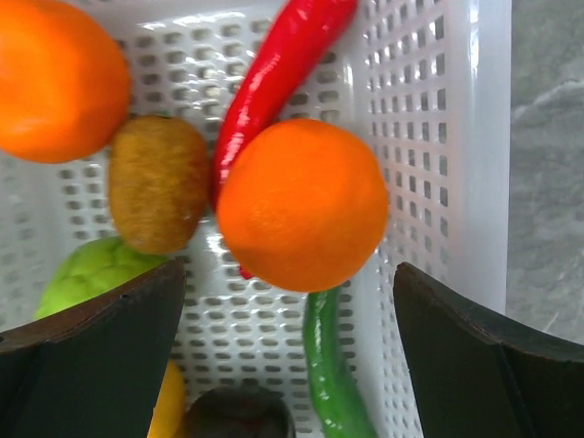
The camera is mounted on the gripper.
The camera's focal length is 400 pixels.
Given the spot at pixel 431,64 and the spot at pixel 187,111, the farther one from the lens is the spot at pixel 187,111.
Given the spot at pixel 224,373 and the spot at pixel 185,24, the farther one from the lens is the spot at pixel 224,373.
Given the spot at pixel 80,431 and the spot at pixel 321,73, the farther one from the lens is the spot at pixel 321,73.
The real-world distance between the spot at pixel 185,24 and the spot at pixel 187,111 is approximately 0.044 m.
